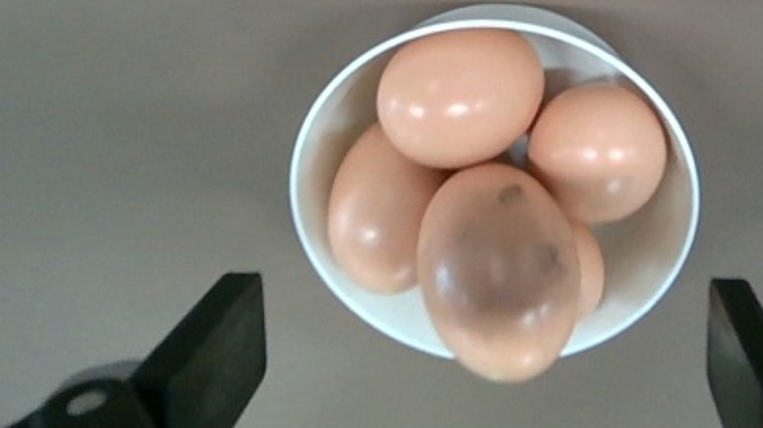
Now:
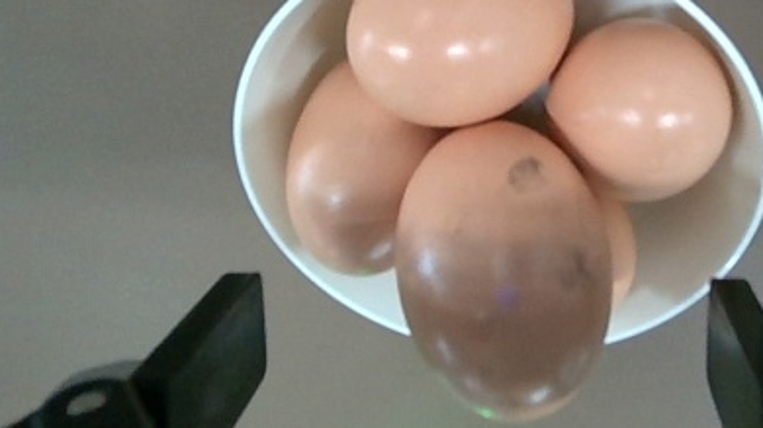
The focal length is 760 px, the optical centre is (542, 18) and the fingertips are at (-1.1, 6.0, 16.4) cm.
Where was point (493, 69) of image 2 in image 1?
[485, 123]
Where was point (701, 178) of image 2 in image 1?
[650, 205]
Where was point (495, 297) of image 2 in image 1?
[492, 283]
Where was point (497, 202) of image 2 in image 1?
[491, 216]
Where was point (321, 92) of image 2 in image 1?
[355, 151]
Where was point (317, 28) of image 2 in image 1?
[351, 103]
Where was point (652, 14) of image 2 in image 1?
[606, 80]
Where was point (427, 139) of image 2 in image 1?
[438, 179]
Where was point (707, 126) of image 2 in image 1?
[647, 158]
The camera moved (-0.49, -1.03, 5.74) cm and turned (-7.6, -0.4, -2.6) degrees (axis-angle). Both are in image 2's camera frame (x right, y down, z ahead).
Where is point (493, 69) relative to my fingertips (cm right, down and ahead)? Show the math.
In image 1: (485, 123)
Lens distortion: small
Corrected for the turn = (485, 123) rotated by (7.6, 0.4, 2.6) degrees = (488, 19)
Parallax in y = 19 - 69 = -50 px
Pixels from centre = 19 - 18 = 1 px
Depth = (focal length · move down - pixels from centre · move ahead) / parallax = (760 · (-1.03) - 1 · 5.74) / (-50) = (-782.8 - 5.74) / (-50) = -788.54 / (-50) = 15.8 cm
Right of the camera = (x - centre x) · depth / focal length = (493 - 542) · 15.8 / 760 = -1.0 cm
Down from the camera = (y - centre y) · depth / focal length = (69 - 18) · 15.8 / 760 = 1.1 cm
Offset = (right, down, depth) - fingertips = (-1.0, 1.1, 15.8) - (-1.1, 6.0, 16.4) = (0.1, -4.9, -0.6) cm
Would the fingertips close on that exact spot? no
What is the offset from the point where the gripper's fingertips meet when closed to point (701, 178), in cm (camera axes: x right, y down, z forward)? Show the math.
In image 1: (650, 205)
Lens distortion: small
Corrected for the turn = (650, 205) rotated by (7.6, 0.4, 2.6) degrees = (647, 106)
Parallax in y = 106 - 178 = -72 px
Pixels from centre = 106 - 18 = 88 px
Depth = (focal length · move down - pixels from centre · move ahead) / parallax = (760 · (-1.03) - 88 · 5.74) / (-72) = (-782.8 - 505.12) / (-72) = -1287.92 / (-72) = 17.9 cm
Right of the camera = (x - centre x) · depth / focal length = (701 - 542) · 17.9 / 760 = 3.7 cm
Down from the camera = (y - centre y) · depth / focal length = (178 - 18) · 17.9 / 760 = 3.8 cm
Offset = (right, down, depth) - fingertips = (3.7, 3.8, 17.9) - (-1.1, 6.0, 16.4) = (4.8, -2.2, 1.5) cm
Would the fingertips close on that exact spot? no
